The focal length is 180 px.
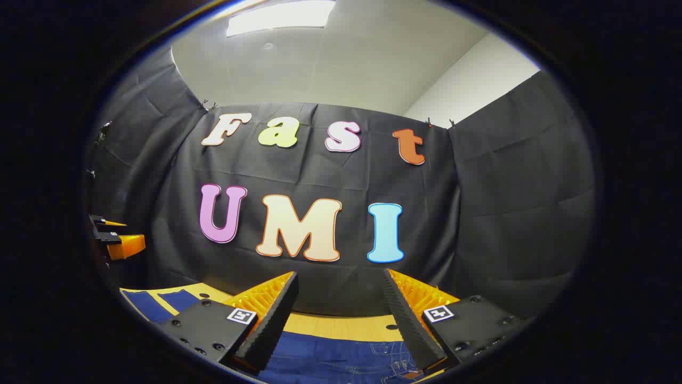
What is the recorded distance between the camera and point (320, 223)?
673mm

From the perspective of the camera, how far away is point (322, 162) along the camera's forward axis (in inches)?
30.73

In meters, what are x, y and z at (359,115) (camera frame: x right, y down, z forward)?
(0.104, -0.550, 0.918)

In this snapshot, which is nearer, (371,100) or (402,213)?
(402,213)

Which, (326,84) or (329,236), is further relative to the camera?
(326,84)

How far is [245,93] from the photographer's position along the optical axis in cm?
173.5

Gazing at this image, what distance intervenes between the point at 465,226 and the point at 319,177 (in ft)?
2.67

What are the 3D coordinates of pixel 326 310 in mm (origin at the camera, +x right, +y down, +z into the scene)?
(-67, 576, 594)

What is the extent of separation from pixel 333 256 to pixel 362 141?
0.65 m

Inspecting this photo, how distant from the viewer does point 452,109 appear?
1025 mm

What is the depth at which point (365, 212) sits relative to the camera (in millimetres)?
711

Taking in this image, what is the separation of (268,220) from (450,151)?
1130mm

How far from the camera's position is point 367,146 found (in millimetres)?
841

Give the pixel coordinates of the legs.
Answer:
(154, 303)

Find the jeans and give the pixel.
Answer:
(330, 358)

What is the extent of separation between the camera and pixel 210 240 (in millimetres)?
591

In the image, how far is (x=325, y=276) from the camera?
0.62m

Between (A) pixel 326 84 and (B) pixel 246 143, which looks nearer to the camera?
(B) pixel 246 143

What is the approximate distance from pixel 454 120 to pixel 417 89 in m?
1.02
